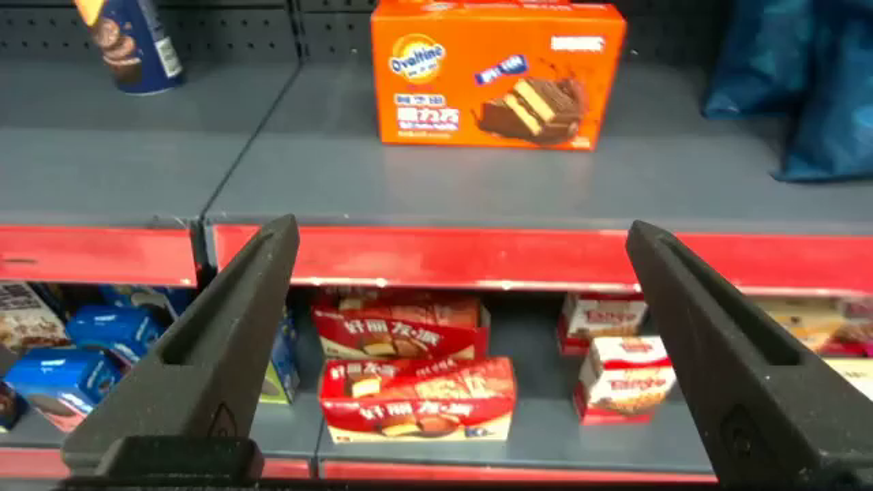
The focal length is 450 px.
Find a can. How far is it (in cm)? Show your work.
Location: (123, 22)
Opposite edges: (102, 54), (161, 26)
Size in pixels = sqrt((161 - 102)^2 + (54 - 26)^2) = 65 px
Real size ≈ 6.0 cm
Distance from the camera = focal length * real size / size in pixels = 450 * 6.0 / 65 = 41.5 cm
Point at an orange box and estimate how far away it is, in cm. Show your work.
Location: (495, 70)
Opposite edges: (374, 75), (613, 75)
Size in pixels = 613 - 374 = 239 px
Real size ≈ 18.1 cm
Distance from the camera = focal length * real size / size in pixels = 450 * 18.1 / 239 = 34.1 cm
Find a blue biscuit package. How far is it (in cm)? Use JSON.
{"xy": [761, 77], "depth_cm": 39.2}
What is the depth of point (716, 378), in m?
0.09
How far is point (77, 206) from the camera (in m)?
0.32
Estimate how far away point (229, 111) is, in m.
0.43
